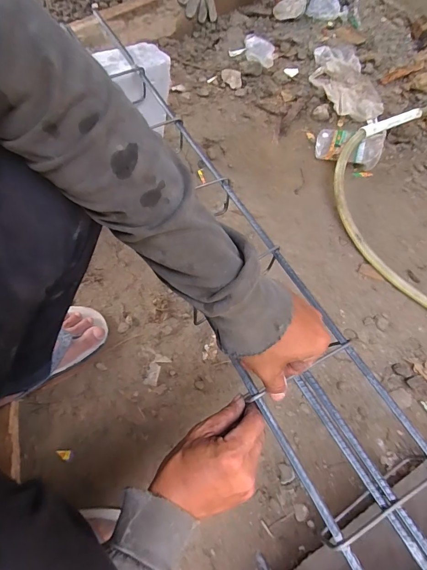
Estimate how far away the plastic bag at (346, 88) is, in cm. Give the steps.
Endpoints: (319, 46), (363, 122)
Physical size ≈ 23.8 cm
Apparent size = √((363 − 319)² + (122 − 46)²) = 88 px
Focal length ≈ 350 px
Distance from the camera = focal length × physical size ÷ apparent size = 350 × 23.8 ÷ 88 = 94.7 cm
